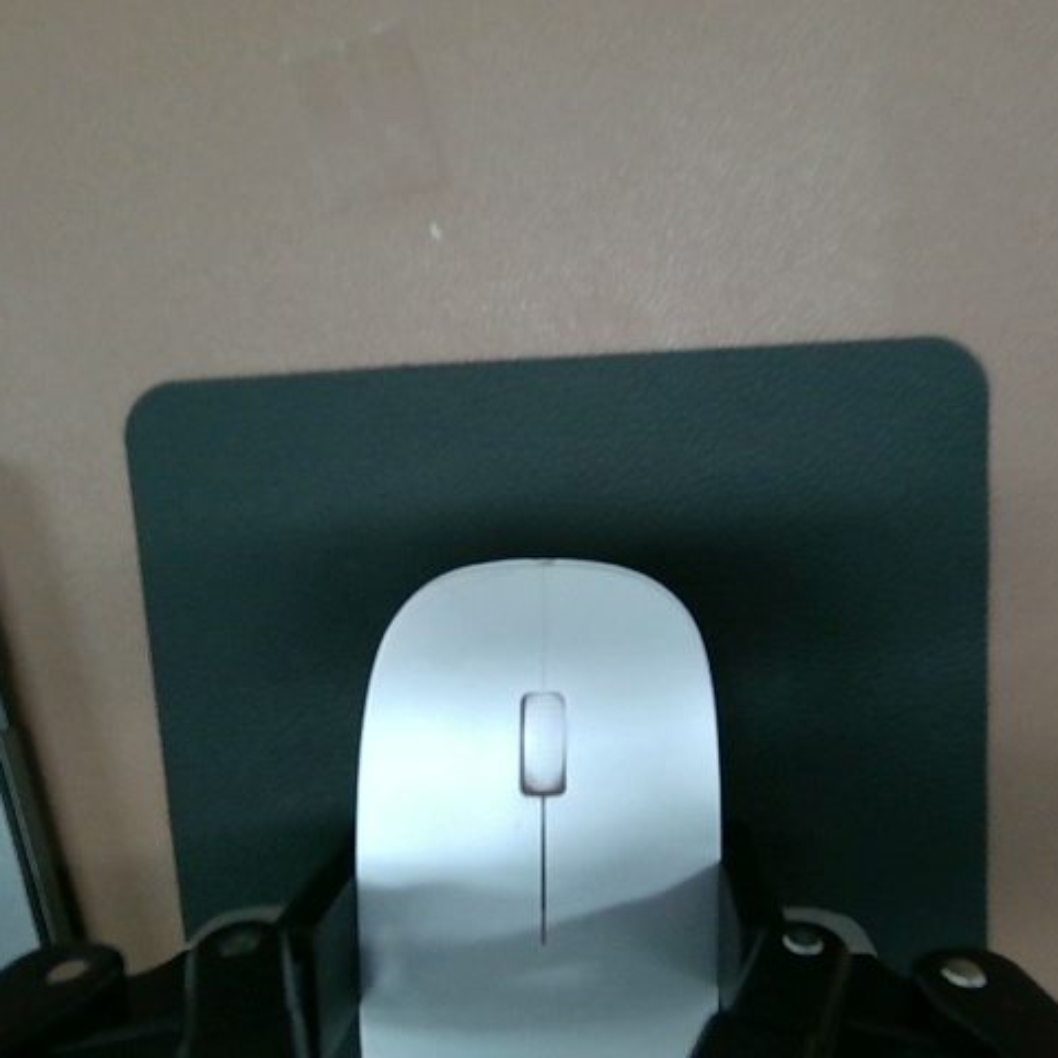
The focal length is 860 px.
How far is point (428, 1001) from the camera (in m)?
0.137
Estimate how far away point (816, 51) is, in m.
0.152
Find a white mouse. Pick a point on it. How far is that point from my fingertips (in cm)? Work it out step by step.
Where the fingertips would meet: pixel (548, 861), depth ≈ 16.4 cm
White mouse: pixel (538, 816), depth ≈ 13.9 cm
Forward = object depth - fingertip depth = 13.9 - 16.4 = -2.5 cm
Right of the fingertips ≈ 0.0 cm
Down from the fingertips ≈ -1.7 cm
Distance = sqrt(forward^2 + right^2 + down^2) = sqrt((-2.5)^2 + 0.0^2 + (-1.7)^2) = 3.0 cm
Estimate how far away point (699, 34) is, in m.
0.152
